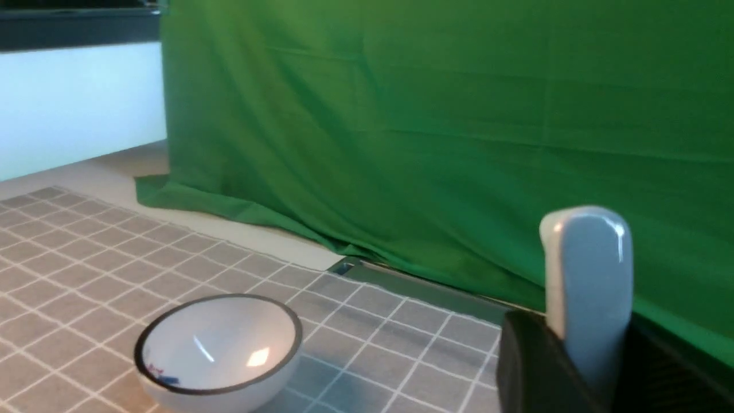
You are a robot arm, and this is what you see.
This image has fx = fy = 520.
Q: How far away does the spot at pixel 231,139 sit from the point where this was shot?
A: 25.4 in
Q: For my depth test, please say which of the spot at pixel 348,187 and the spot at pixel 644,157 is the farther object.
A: The spot at pixel 348,187
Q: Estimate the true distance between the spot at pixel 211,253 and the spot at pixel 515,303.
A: 13.1 in
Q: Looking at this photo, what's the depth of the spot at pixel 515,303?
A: 20.2 in
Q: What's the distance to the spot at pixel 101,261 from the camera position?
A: 22.0 in
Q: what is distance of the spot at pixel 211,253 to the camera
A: 23.0 in
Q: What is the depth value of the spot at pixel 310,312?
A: 19.2 in
